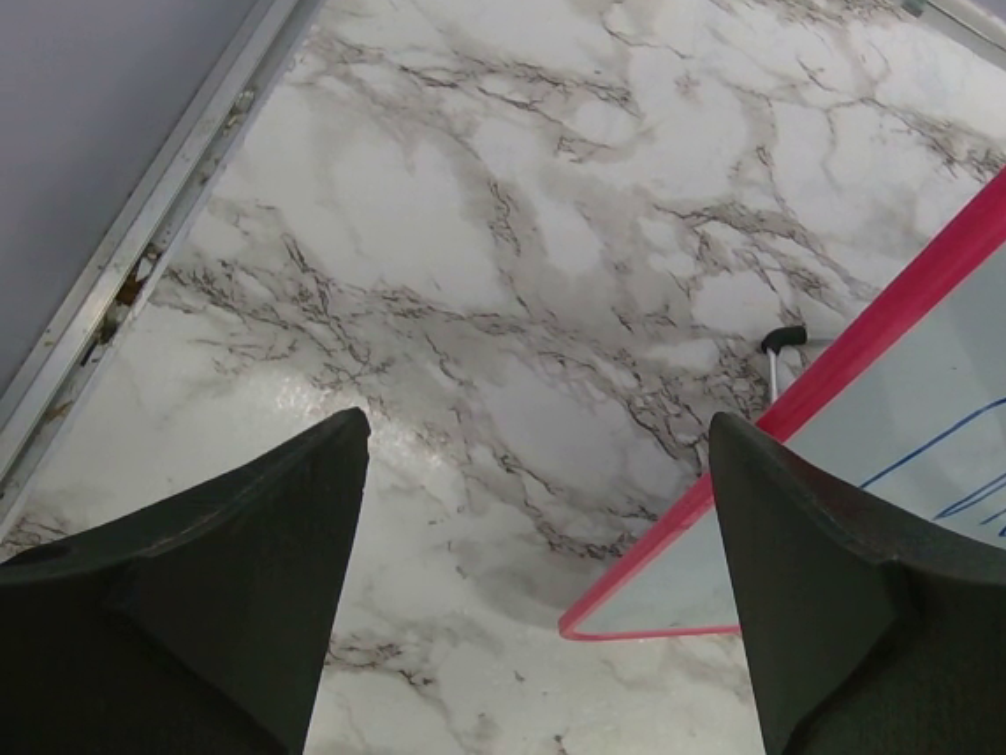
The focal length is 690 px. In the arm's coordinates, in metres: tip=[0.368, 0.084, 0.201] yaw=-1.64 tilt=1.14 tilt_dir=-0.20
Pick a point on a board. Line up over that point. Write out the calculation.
Board: pixel (968, 402)
Where the gripper would land: (443, 475)
Offset right in the picture ≈ 0.080 m
Offset up in the picture ≈ 0.004 m
Picture right, in the arm's axes = (cos(yaw), sin(yaw)) = (cos(-1.64), sin(-1.64)) = (-0.069, -0.998)
Picture up, in the arm's axes = (-sin(yaw), cos(yaw)) = (0.998, -0.069)
Move = offset right × picture right + offset up × picture up = 0.080 × (-0.069, -0.998) + 0.004 × (0.998, -0.069) = (-0.002, -0.080) m
New position = tip + move = (0.368, 0.084) + (-0.002, -0.080) = (0.366, 0.004) m
Distance to move = √((-0.002)² + (-0.080)²) = 0.080 m
Lined up before moving (within 0.02 m)? 0.080 ≥ 0.02, so no
